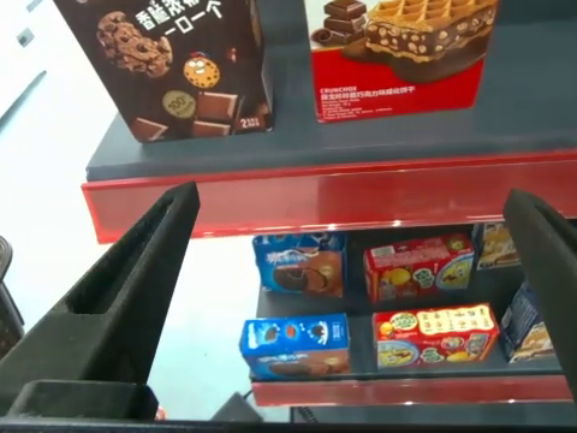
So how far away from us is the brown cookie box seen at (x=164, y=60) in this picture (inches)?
Approx. 8.3 inches
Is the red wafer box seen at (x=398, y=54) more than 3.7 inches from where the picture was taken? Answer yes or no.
Yes
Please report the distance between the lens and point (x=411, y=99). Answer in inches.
Approx. 8.9 inches
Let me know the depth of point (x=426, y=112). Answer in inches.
Approx. 9.2 inches
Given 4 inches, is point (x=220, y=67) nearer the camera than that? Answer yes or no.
No
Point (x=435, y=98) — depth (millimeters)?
Approx. 225 millimeters
